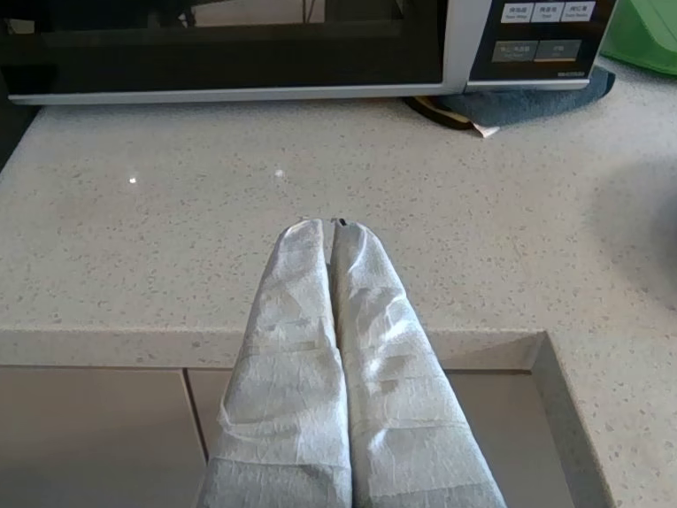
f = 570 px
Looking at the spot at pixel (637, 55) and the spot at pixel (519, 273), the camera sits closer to the spot at pixel (519, 273).
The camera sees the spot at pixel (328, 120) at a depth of 50.9 cm.
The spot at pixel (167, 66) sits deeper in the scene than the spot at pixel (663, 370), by 11.8 cm.
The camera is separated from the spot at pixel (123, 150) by 46.5 cm.
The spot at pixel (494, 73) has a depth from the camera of 49.5 cm.
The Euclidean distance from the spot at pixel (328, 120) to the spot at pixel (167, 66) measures 14.5 cm.
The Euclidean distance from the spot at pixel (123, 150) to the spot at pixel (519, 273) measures 32.5 cm.
